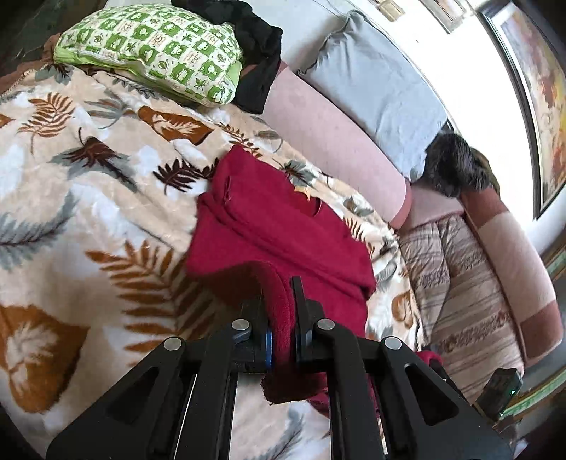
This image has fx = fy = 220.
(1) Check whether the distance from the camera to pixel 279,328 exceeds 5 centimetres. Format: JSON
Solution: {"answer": true}
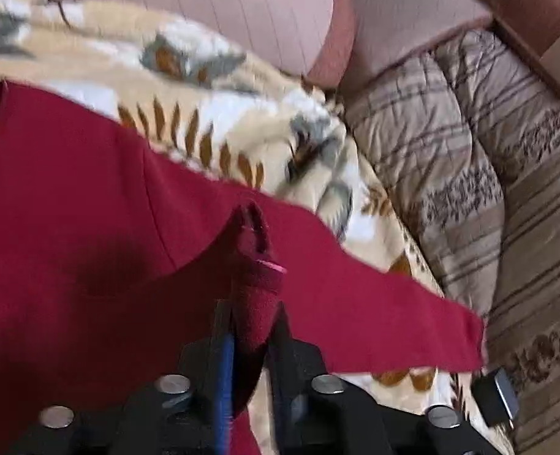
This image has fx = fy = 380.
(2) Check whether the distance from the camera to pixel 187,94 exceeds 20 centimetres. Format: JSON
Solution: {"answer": true}
